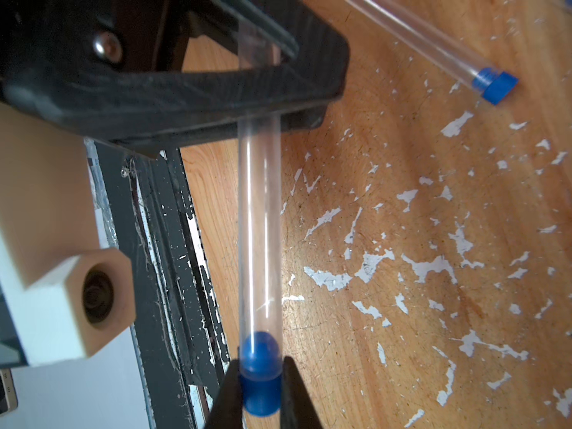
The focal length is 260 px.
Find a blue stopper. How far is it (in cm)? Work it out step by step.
Pixel: (261, 363)
Endpoints: (240, 374), (281, 374)
Apparent size = 281 - 240 = 41 px
Actual size: about 1.3 cm
Depth = focal length * actual size / apparent size = 260 * 1.3 / 41 = 8.2 cm
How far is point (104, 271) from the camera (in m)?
0.070
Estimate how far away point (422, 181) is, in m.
0.187
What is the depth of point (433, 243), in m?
0.186
